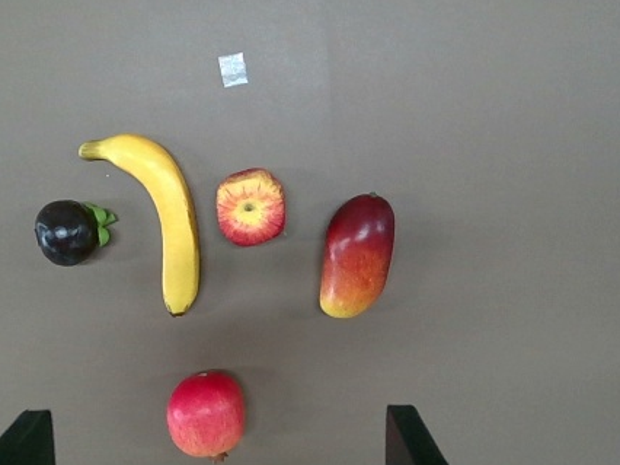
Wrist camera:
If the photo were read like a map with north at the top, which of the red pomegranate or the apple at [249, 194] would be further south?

The red pomegranate.

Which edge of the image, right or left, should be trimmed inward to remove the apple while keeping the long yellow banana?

Right.

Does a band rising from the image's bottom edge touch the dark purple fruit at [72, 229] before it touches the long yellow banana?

Yes.

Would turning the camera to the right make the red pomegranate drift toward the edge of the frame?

Yes.

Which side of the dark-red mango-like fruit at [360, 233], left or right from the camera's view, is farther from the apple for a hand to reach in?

Right.

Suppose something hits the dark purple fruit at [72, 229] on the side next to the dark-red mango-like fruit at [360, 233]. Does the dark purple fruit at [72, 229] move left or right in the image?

Left.

